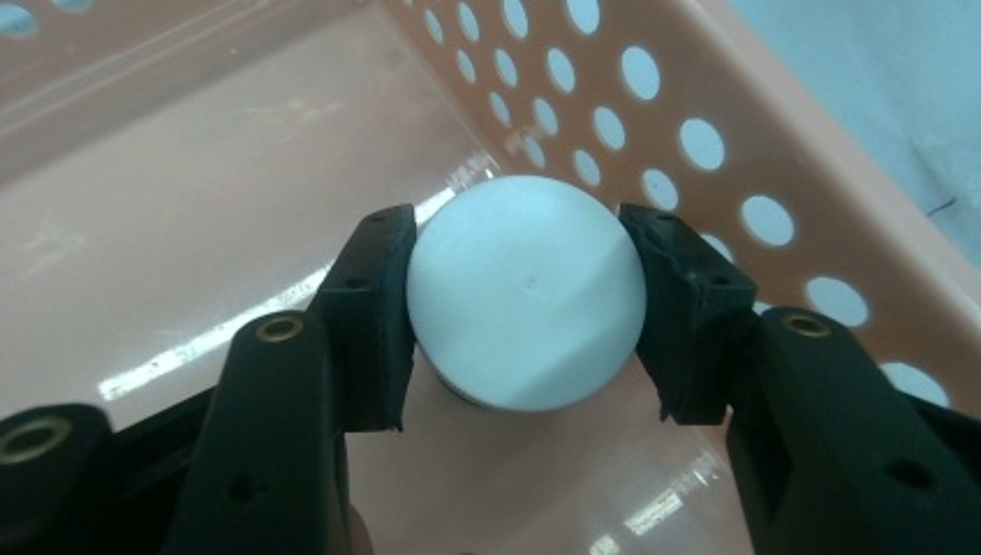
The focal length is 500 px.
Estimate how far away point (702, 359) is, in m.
0.073
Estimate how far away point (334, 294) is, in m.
0.074
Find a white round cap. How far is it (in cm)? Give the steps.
Pixel: (528, 299)
Endpoints: (408, 293), (644, 293)
Apparent size = 644 - 408 = 236 px
Actual size: about 4.0 cm
Depth = focal length * actual size / apparent size = 500 * 4.0 / 236 = 8.5 cm
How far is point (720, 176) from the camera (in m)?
0.078
